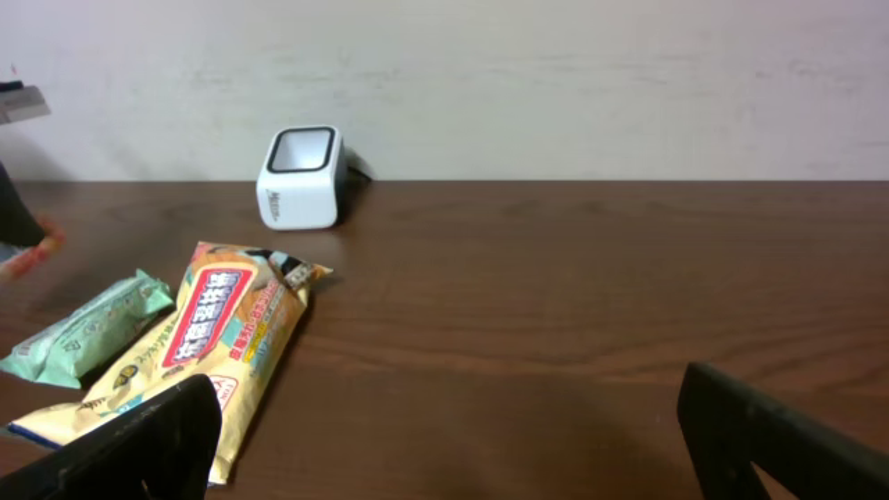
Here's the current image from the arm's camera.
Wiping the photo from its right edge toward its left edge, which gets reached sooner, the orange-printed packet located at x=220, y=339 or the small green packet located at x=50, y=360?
the orange-printed packet

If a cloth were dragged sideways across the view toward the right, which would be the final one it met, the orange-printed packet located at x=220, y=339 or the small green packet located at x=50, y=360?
the orange-printed packet

